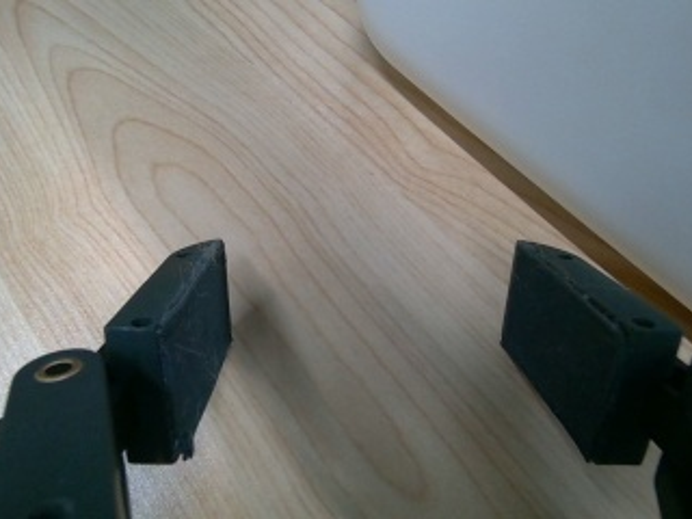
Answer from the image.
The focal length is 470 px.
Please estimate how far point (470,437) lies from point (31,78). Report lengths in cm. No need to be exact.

16

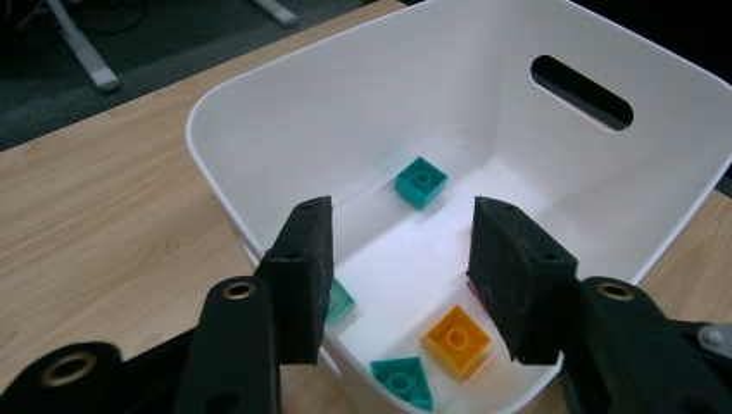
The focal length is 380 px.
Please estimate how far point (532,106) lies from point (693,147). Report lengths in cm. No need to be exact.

11

